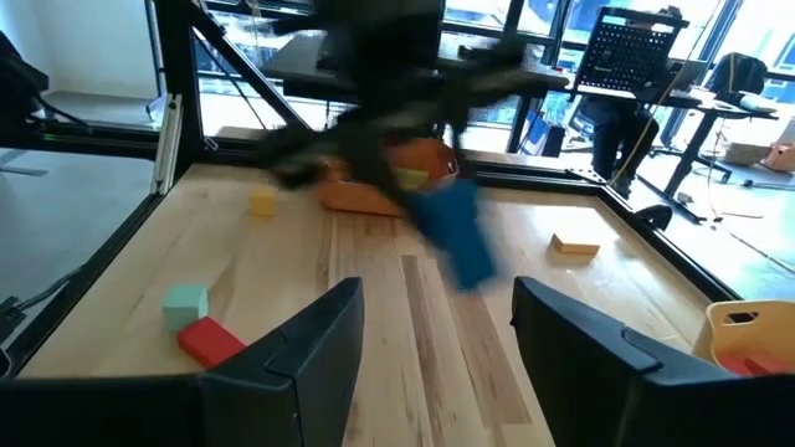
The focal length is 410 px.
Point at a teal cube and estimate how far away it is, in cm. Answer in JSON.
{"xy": [186, 308], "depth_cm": 34.7}
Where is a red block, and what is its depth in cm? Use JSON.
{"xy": [211, 345], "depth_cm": 33.6}
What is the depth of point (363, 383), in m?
0.345
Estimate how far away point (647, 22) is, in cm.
206.2
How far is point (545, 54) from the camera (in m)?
3.494
